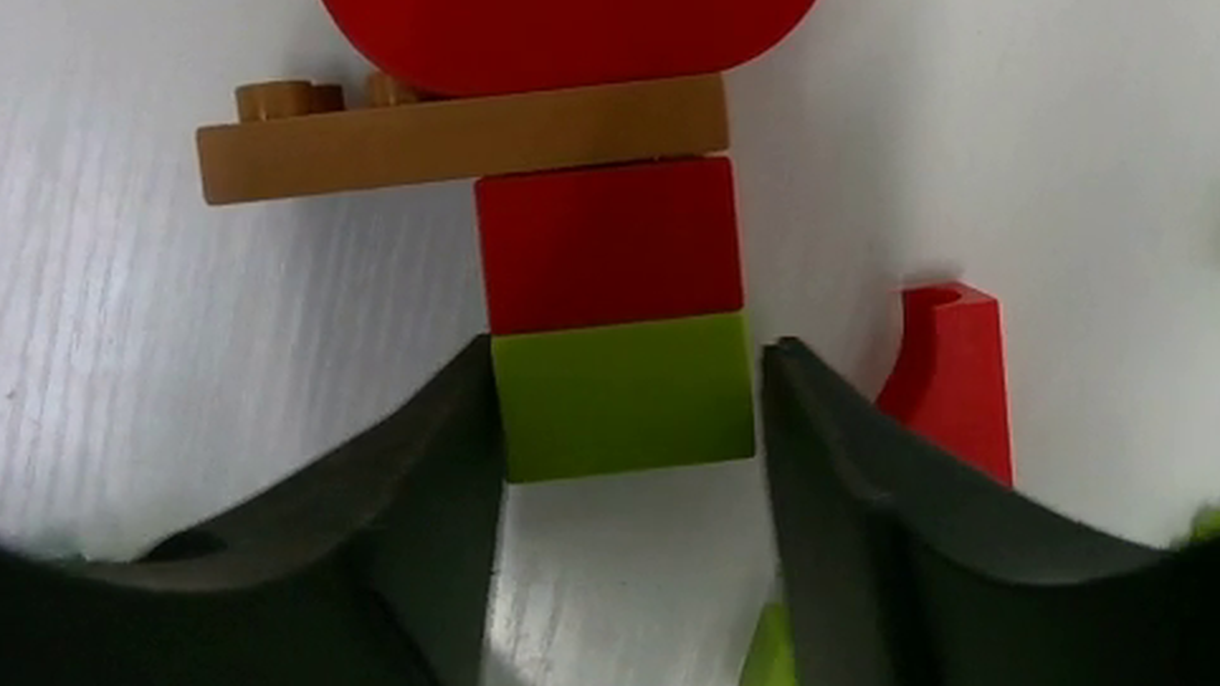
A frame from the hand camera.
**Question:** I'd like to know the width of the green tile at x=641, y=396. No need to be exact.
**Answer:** Maybe 2 cm.

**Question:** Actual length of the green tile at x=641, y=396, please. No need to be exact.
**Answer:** About 3 cm.

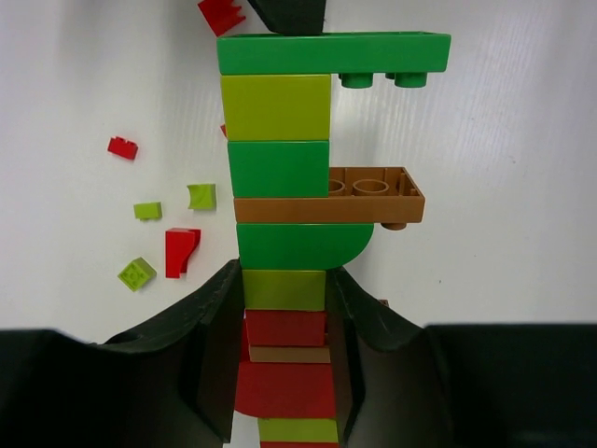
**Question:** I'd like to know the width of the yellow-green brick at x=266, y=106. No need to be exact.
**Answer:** Maybe 2 cm.

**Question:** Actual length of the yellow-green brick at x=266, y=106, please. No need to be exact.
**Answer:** About 3 cm.

